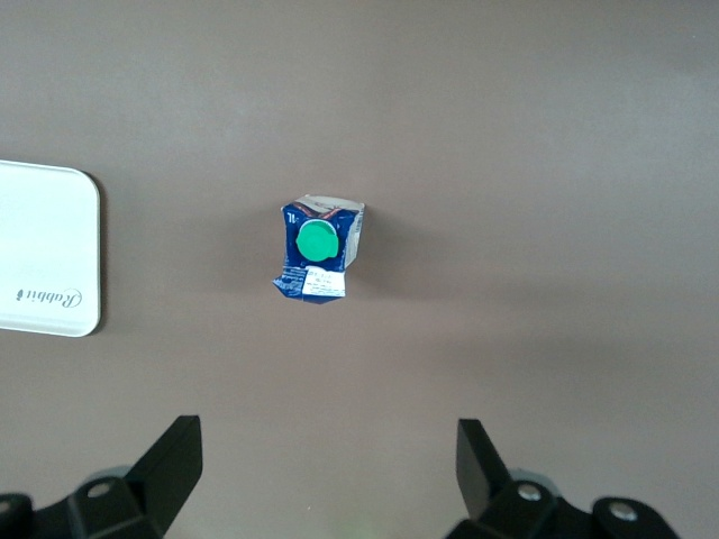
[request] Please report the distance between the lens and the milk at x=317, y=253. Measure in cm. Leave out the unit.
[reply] 36
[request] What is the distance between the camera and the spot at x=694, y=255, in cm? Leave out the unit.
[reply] 54
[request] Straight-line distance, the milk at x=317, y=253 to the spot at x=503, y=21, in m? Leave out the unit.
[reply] 0.36
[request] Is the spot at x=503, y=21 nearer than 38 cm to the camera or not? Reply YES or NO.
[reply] NO
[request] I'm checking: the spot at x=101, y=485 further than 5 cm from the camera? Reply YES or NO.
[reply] YES
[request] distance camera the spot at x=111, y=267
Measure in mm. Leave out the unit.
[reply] 565
